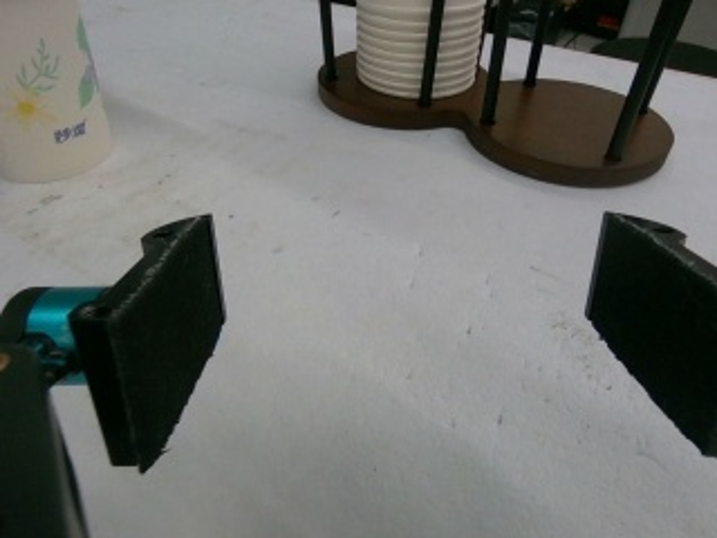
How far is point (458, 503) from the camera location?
11.9cm

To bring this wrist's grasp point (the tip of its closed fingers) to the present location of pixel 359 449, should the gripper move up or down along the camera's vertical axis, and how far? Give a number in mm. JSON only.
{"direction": "down", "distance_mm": 40}

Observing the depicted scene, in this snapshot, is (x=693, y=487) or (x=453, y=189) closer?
(x=693, y=487)

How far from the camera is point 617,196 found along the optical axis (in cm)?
21.9

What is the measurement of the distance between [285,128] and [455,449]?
197mm

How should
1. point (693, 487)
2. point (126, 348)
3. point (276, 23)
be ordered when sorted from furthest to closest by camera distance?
point (276, 23), point (693, 487), point (126, 348)

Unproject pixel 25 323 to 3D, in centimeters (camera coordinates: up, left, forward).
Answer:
(-0.9, 5.2, 7.6)

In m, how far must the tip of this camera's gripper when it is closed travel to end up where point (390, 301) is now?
0.058

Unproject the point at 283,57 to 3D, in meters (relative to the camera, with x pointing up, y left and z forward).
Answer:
(0.153, 0.054, 0.352)

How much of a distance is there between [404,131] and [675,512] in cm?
20.8

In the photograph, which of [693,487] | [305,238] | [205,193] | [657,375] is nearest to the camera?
[657,375]

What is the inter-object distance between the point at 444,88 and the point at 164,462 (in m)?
0.230

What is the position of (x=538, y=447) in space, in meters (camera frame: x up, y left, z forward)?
(-0.048, -0.049, 0.130)

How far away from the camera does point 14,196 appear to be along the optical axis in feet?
0.716

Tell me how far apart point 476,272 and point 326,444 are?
3.38 inches

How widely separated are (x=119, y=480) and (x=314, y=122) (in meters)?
0.205

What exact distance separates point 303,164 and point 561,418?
162mm

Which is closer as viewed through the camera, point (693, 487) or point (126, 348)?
point (126, 348)

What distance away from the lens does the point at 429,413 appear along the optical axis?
138 millimetres

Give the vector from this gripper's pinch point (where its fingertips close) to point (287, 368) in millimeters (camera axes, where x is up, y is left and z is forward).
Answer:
(-22, 32, 37)

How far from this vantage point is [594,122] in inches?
10.00

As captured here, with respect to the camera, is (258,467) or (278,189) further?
(278,189)

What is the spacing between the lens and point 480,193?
0.220 m

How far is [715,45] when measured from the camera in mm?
1334

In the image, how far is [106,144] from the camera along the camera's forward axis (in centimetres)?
24.2

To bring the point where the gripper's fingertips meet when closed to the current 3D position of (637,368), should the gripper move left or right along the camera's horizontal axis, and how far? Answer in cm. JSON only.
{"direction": "right", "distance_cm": 4.4}

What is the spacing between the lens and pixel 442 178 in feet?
0.753
